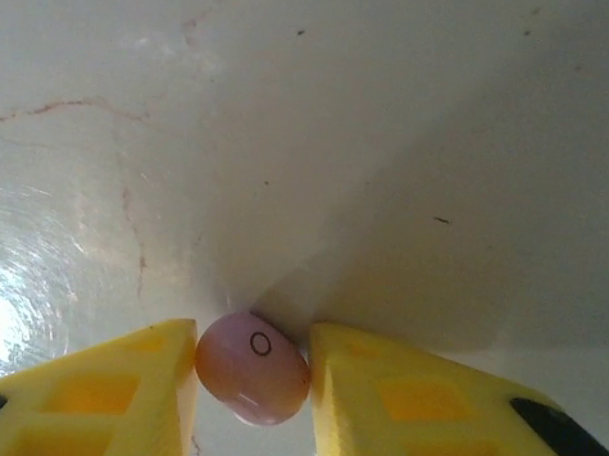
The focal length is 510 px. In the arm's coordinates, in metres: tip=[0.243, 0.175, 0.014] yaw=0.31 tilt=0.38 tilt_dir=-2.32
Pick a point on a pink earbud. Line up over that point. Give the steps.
Pink earbud: at (251, 369)
Going straight down, the gripper lands at: (254, 342)
Error right in the picture ≈ 0.002 m
Error up in the picture ≈ 0.002 m
Picture right, in the arm's axes = (cos(yaw), sin(yaw)) = (cos(0.31), sin(0.31)) = (0.952, 0.305)
Picture up, in the arm's axes = (-sin(yaw), cos(yaw)) = (-0.305, 0.952)
Move = error right * picture right + error up * picture up = 0.002 * (0.952, 0.305) + 0.002 * (-0.305, 0.952) = (0.001, 0.003) m
Target = tip + move = (0.243, 0.175) + (0.001, 0.003) = (0.244, 0.178) m
Distance to move = sqrt(0.001^2 + 0.003^2) = 0.003 m
Lined up already (within 0.02 m)? 0.003 < 0.02, so yes
